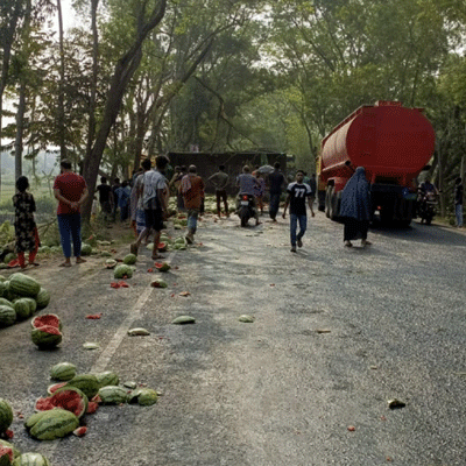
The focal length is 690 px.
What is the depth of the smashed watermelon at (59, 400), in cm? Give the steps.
Opposite edges: (37, 400), (87, 409)
Real size ≈ 37.2 cm
Size in pixels = √((87 - 37)² + (409 - 400)²) = 51 px
Depth = focal length × real size / size in pixels = 690 × 37.2 / 51 = 503.3 cm
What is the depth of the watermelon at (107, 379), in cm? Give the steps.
Opposite edges: (97, 379), (119, 377)
Real size ≈ 18.0 cm
Size in pixels = √((119 - 97)² + (379 - 377)²) = 22 px
Depth = focal length × real size / size in pixels = 690 × 18.0 / 22 = 564.5 cm
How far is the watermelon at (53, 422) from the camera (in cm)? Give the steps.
Opposite edges: (27, 431), (78, 419)
Real size ≈ 35.5 cm
Size in pixels = √((78 - 27)² + (431 - 419)²) = 52 px
Depth = focal length × real size / size in pixels = 690 × 35.5 / 52 = 471.1 cm
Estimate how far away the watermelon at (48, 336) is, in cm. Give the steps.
Opposite edges: (30, 337), (62, 337)
Real size ≈ 31.4 cm
Size in pixels = 62 - 30 = 32 px
Depth = focal length × real size / size in pixels = 690 × 31.4 / 32 = 677.1 cm
